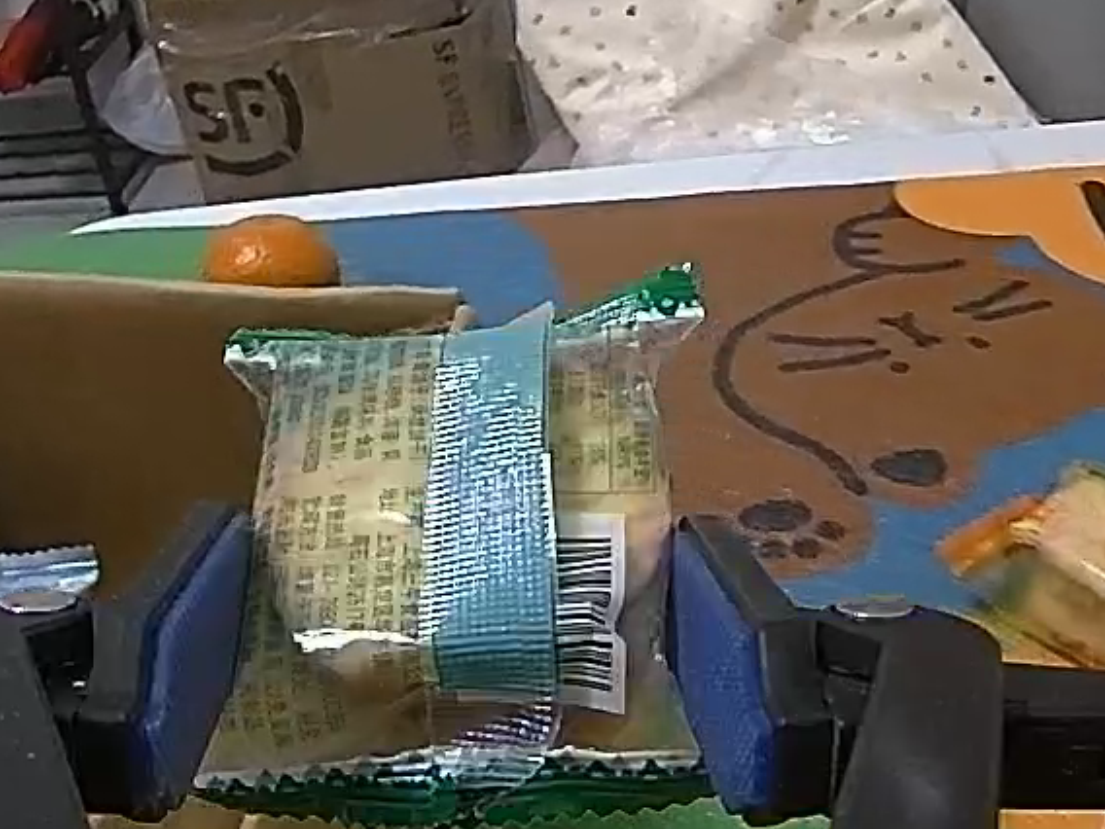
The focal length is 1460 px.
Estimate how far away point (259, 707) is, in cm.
12.6
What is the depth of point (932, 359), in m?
0.391
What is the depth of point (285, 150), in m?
1.821
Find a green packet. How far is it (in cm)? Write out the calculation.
Pixel: (462, 510)
Opposite edges: (258, 549), (669, 547)
Span in pixels = √((669 - 258)² + (549 - 547)²) = 411 px
Real span ≈ 3.8 cm
Depth = focal length · real span / span in pixels = 1460 · 3.8 / 411 = 13.5 cm
